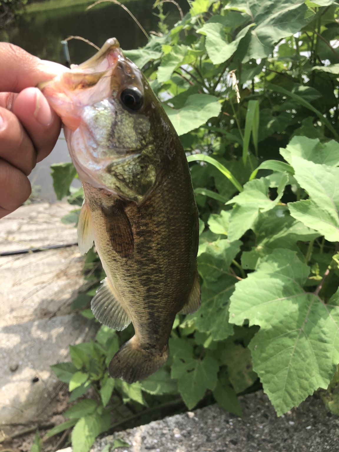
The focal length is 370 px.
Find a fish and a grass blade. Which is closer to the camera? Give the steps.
Fish: at (130, 203), depth ≈ 24.9 cm
Grass blade: at (251, 128), depth ≈ 38.7 cm
Compare the depths: 24.9 < 38.7
Closer: fish
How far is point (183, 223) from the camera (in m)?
0.255
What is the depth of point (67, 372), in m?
0.445
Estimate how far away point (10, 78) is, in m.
0.235
